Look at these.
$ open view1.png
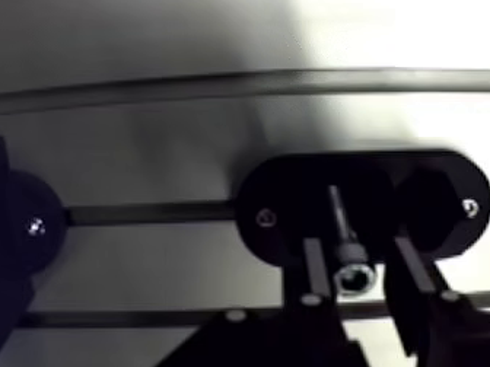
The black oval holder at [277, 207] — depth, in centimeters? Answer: Approximately 21.3 cm.
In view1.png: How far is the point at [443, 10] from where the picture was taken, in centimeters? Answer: Approximately 19.8 cm.
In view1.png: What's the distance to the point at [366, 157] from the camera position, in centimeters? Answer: Approximately 21.2 cm.
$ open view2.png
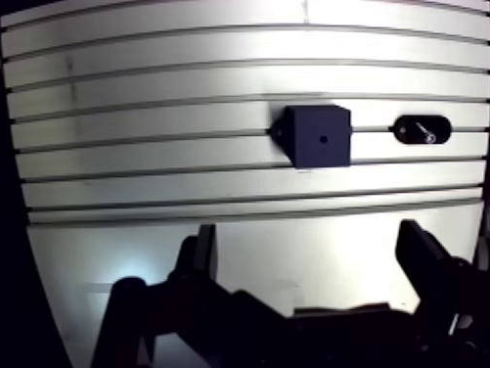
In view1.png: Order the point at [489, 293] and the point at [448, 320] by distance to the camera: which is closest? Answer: The point at [448, 320].
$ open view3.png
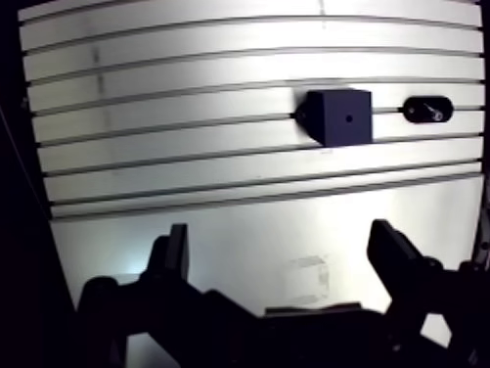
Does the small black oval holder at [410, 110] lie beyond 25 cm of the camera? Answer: Yes.
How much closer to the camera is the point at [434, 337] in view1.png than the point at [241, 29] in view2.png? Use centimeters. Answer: 36.8 cm.
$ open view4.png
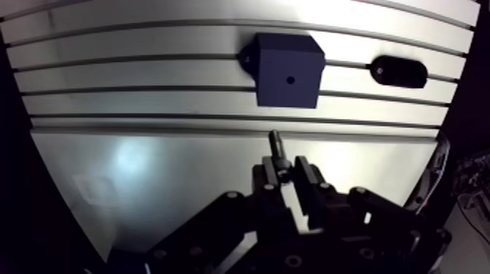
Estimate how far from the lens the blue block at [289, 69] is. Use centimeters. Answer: Approximately 30.7 cm.
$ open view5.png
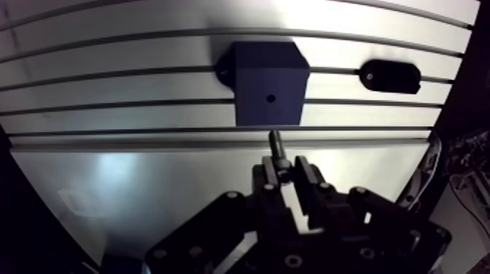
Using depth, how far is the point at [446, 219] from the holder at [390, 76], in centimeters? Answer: Approximately 264.6 cm.
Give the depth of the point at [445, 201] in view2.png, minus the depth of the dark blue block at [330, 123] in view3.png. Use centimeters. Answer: 7.6 cm.
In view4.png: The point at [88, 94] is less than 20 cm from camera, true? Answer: No.
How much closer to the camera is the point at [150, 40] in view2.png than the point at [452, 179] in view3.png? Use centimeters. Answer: 13.9 cm.
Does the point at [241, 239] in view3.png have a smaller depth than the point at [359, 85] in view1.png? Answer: No.
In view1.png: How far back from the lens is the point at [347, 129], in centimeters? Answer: Approximately 21.3 cm.
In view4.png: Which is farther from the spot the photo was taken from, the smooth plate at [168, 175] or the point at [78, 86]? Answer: The smooth plate at [168, 175].
